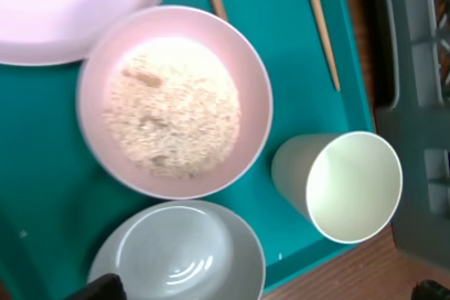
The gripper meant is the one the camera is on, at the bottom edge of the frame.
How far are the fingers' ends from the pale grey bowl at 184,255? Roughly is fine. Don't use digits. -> twenty-one centimetres
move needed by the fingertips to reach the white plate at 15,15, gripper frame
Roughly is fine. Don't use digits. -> sixteen centimetres to the left, six centimetres up and seventeen centimetres forward
